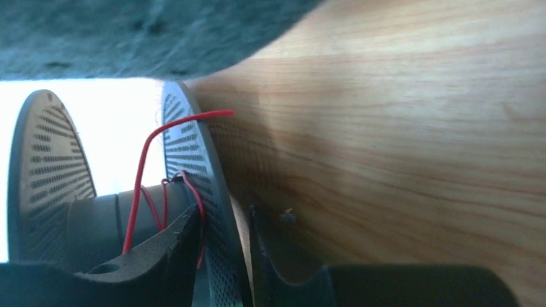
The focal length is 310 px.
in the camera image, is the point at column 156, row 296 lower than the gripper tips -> Yes.
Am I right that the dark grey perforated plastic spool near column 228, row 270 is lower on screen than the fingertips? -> Yes.
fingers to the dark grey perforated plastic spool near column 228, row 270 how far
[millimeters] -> 34mm.
